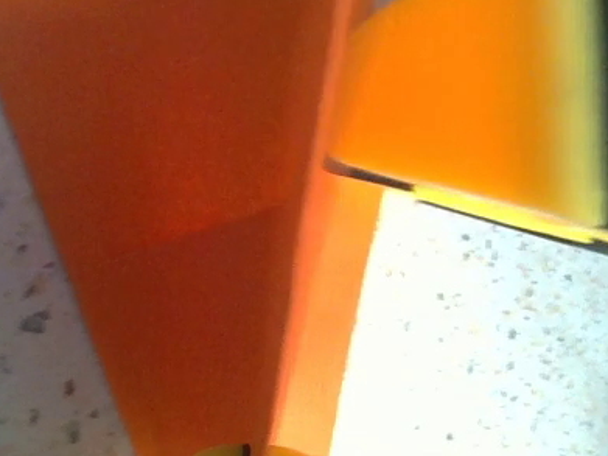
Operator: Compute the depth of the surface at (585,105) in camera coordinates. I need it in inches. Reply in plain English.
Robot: The camera is separated from the surface at (585,105) by 2.5 inches.
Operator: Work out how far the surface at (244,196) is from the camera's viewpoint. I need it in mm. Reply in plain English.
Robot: The distance between the lens and the surface at (244,196) is 111 millimetres.
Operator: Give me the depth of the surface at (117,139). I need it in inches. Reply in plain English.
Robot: From the viewpoint of this photo, the surface at (117,139) is 3.7 inches away.
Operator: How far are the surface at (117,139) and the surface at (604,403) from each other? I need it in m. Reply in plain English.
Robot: The segment joining the surface at (117,139) and the surface at (604,403) has a length of 0.254 metres.
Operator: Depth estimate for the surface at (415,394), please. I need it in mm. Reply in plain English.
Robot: The surface at (415,394) appears at a camera distance of 161 millimetres.
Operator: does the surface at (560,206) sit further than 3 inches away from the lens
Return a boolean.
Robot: false
